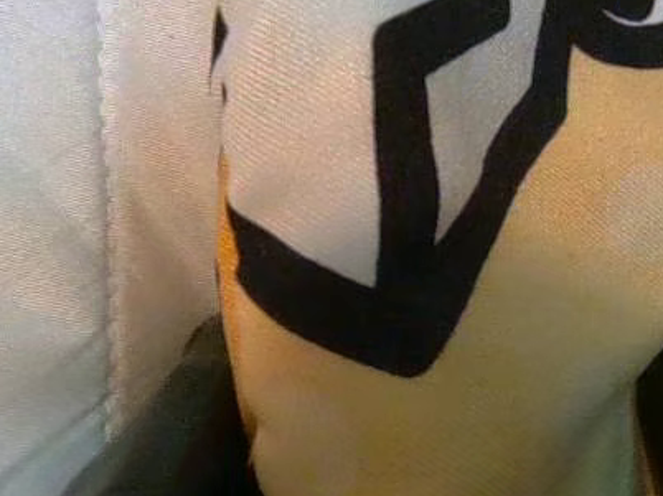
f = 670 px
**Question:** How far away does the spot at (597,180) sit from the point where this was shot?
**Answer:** 0.074 m

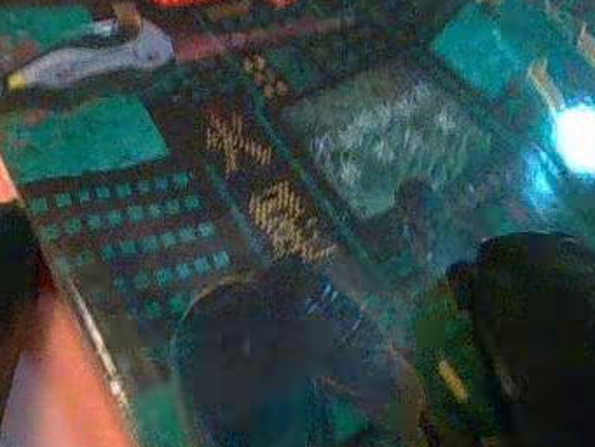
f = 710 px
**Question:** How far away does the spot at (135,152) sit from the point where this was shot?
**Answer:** 0.100 m

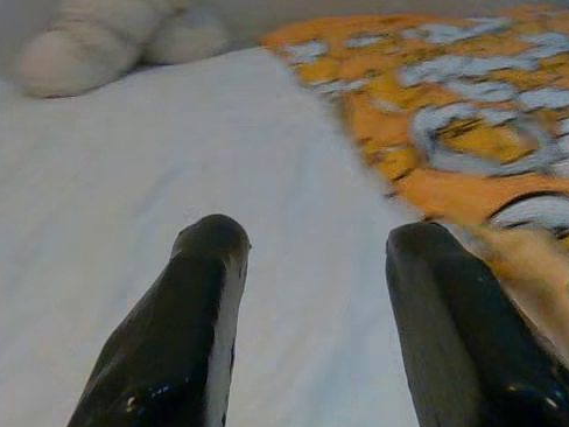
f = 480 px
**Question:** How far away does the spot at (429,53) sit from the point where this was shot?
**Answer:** 0.927 m

